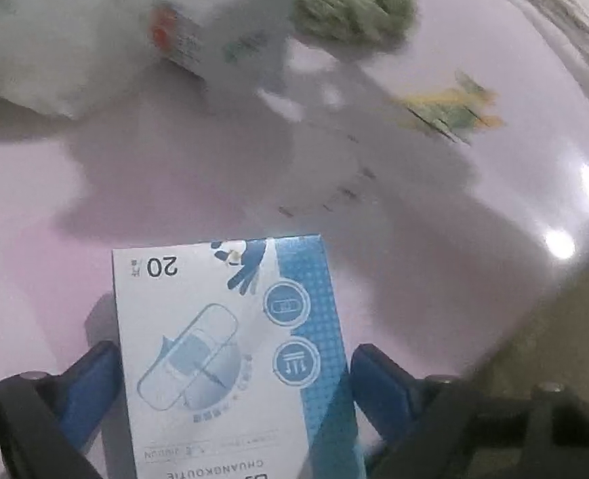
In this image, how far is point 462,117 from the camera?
10.44 inches

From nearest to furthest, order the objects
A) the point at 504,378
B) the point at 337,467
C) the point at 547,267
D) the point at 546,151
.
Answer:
the point at 337,467 < the point at 504,378 < the point at 547,267 < the point at 546,151

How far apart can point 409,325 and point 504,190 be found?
95 mm

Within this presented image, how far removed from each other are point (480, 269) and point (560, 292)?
1.70 inches

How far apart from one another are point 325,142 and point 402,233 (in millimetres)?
60

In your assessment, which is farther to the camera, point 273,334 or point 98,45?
point 98,45

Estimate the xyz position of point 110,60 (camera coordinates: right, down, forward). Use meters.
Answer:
(-0.090, -0.089, 0.228)

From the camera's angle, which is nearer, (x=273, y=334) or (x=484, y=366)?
(x=273, y=334)

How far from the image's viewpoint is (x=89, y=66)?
0.221 m

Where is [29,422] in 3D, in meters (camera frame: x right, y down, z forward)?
(-0.046, 0.033, 0.077)

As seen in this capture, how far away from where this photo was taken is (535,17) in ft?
1.091

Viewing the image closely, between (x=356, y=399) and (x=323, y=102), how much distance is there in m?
0.169

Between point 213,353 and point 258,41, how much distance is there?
0.171m

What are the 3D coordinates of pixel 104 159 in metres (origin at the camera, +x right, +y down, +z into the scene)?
(-0.087, -0.037, 0.220)

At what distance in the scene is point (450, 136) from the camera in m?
0.255

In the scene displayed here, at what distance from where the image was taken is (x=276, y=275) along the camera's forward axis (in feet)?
0.474

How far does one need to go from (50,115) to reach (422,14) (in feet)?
0.813

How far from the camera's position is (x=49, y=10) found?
198 millimetres

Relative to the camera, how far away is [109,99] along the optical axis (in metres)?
0.240

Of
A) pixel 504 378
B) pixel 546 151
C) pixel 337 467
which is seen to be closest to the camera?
pixel 337 467

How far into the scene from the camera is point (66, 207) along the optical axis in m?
0.202

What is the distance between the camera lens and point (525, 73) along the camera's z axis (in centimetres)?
29.6

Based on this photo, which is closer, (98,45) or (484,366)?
(484,366)
